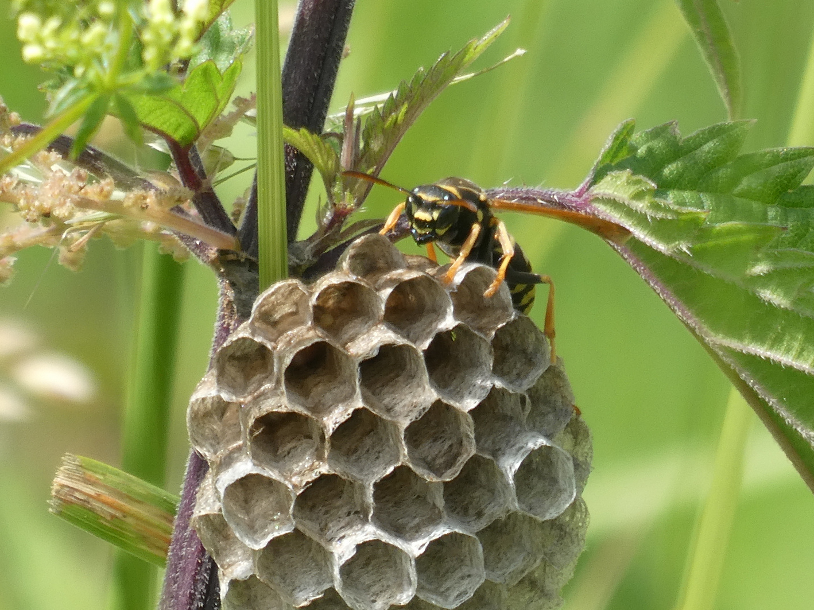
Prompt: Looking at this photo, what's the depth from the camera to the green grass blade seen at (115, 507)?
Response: 89 mm

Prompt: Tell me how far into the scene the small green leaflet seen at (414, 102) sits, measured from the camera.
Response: 79 mm

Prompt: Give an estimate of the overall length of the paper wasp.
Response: 17 mm

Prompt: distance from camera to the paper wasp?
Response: 88 mm

